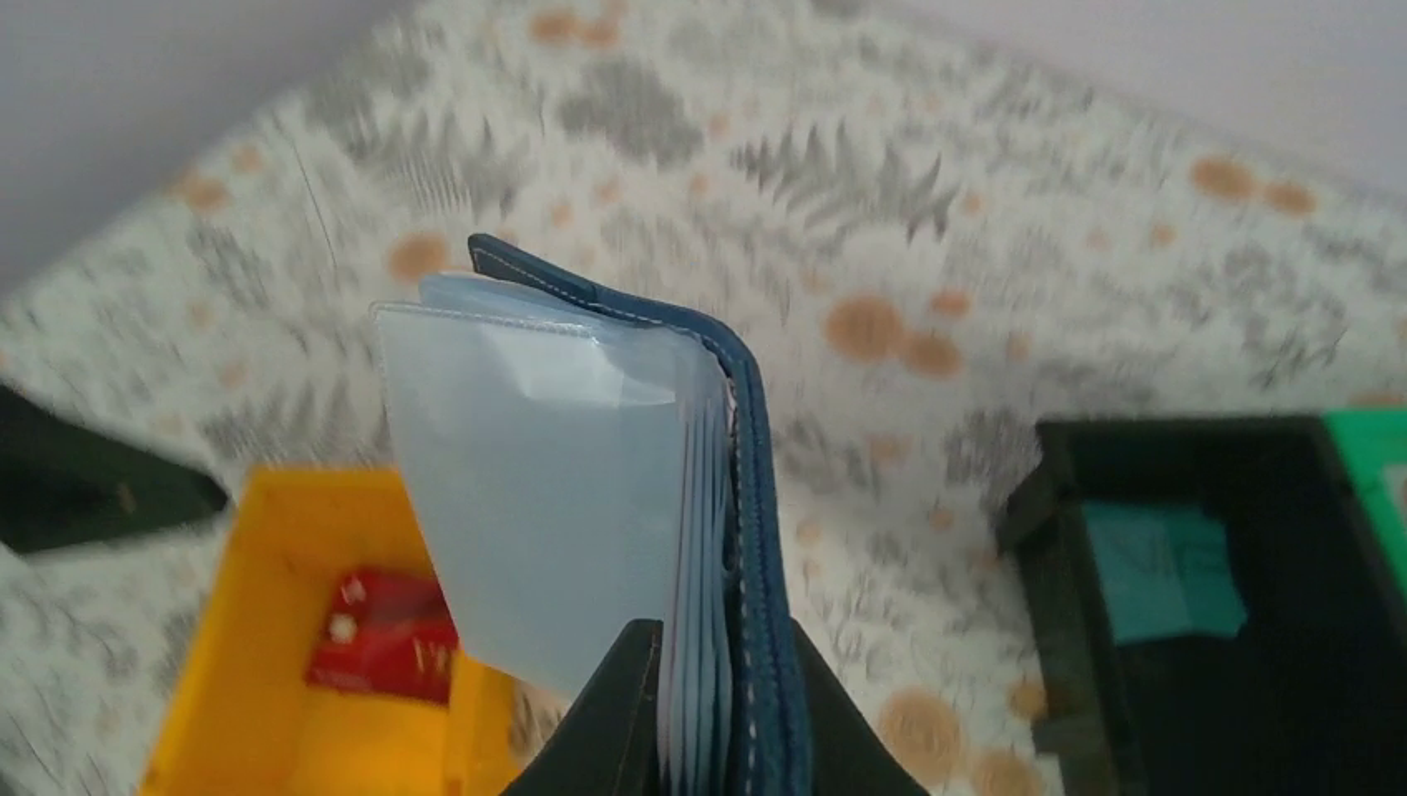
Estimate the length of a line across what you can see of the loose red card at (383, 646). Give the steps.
True size: about 5.4 cm
Edges: (375, 692), (397, 573)
Apparent size = sqrt((397 - 375)^2 + (692 - 573)^2) = 121 px
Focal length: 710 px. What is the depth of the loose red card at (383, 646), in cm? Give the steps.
Depth = focal length * true size / apparent size = 710 * 5.4 / 121 = 31.7 cm
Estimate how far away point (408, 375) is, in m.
0.14
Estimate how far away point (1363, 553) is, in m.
0.27
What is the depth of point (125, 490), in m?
0.15
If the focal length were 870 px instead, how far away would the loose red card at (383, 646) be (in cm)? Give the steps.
Depth = focal length * true size / apparent size = 870 * 5.4 / 121 = 38.8 cm
